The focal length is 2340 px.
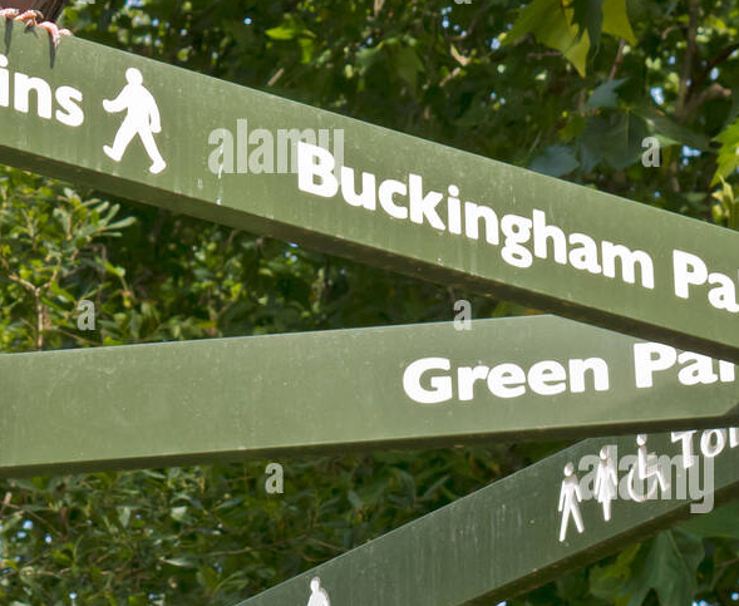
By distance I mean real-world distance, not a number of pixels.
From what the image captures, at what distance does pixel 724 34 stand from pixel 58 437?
4.76 metres

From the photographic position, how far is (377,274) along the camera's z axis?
7732mm

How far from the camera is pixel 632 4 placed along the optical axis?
5.45 metres

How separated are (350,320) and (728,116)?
159cm

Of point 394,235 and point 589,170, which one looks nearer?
point 394,235

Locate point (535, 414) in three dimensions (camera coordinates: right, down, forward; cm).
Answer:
(21, 14, 303)

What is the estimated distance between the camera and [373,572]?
11.0 ft

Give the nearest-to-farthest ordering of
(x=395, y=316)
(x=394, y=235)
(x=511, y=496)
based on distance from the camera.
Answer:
(x=394, y=235) → (x=511, y=496) → (x=395, y=316)

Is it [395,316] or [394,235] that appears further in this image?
[395,316]

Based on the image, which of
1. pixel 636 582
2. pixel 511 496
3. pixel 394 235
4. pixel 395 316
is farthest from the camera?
pixel 395 316

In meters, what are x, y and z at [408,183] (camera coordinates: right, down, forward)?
(0.05, -0.14, 2.74)

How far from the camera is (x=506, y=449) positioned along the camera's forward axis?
6993mm

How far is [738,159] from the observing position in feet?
15.0

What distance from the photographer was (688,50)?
239 inches

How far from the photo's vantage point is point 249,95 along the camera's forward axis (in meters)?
2.70

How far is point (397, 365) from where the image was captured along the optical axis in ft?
10.1

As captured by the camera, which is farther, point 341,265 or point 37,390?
point 341,265

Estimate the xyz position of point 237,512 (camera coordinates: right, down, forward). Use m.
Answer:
(-0.40, 0.63, 7.05)

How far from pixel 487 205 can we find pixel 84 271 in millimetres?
5185

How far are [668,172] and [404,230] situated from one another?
4445 millimetres

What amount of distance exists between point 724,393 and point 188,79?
2.57 ft

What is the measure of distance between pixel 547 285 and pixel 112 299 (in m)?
5.32

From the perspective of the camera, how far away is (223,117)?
8.72ft
